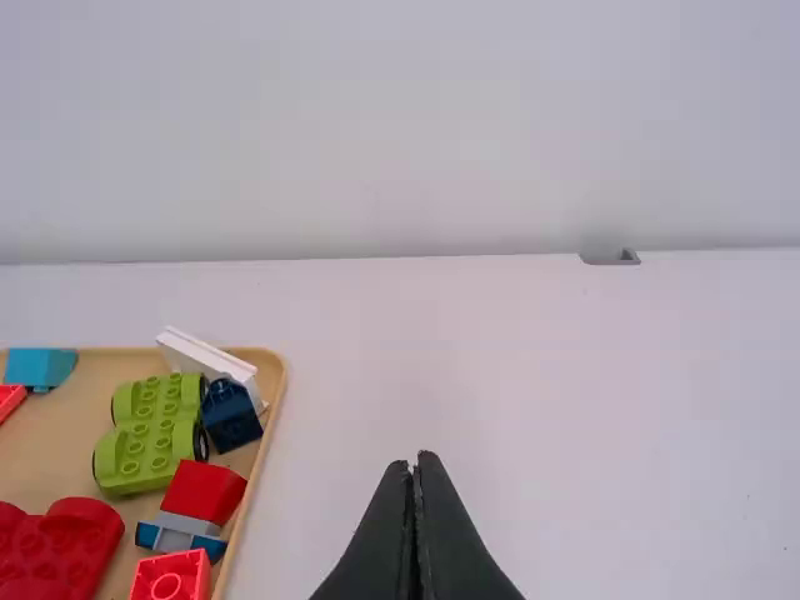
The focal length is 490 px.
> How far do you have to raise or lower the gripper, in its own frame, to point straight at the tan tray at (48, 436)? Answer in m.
down: 0.158
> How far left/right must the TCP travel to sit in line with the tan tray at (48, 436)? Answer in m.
left: 0.254
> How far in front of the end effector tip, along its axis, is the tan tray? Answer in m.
0.192
